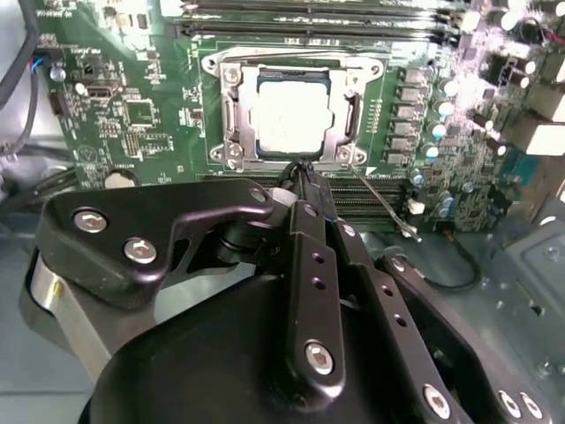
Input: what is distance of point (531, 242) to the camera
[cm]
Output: 21 centimeters
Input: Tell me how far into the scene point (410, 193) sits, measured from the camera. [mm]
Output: 236 millimeters
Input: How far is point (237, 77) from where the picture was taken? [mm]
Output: 198 millimeters
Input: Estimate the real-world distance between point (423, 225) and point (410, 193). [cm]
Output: 5 centimeters
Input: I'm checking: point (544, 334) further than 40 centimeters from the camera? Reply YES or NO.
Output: NO
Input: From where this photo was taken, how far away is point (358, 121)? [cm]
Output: 21 centimeters
